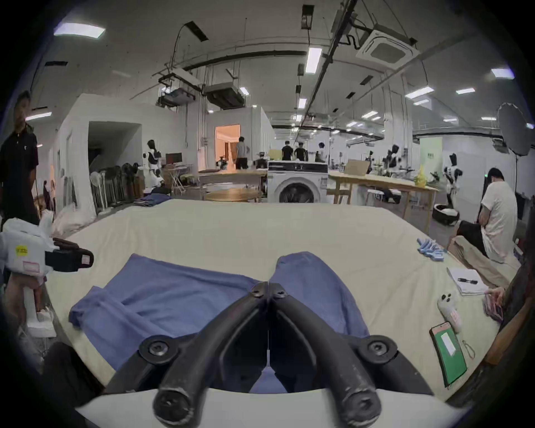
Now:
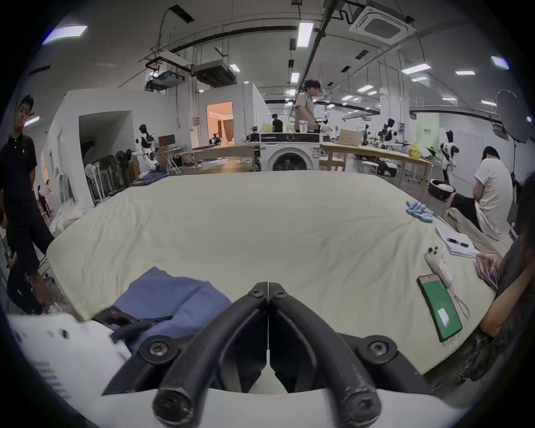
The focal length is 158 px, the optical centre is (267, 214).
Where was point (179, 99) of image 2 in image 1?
[188, 118]
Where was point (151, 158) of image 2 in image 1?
[157, 174]
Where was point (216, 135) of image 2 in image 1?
[222, 158]
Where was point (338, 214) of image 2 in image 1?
[351, 259]
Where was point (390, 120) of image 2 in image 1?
[395, 147]
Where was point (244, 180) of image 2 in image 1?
[250, 211]
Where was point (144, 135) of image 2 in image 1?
[151, 151]
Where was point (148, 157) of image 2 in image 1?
[154, 173]
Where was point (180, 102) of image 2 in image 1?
[190, 121]
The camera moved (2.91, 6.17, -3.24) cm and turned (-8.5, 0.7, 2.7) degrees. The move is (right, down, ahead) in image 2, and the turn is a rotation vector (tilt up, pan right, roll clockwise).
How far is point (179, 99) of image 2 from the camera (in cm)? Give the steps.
Match in image 1: (188, 118)
Lens distortion: too large to triangulate
Depth by eye ≈ 439.2 cm
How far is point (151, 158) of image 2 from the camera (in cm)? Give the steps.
Match in image 1: (157, 174)
Lens distortion: too large to triangulate
Depth by eye ≈ 303.3 cm
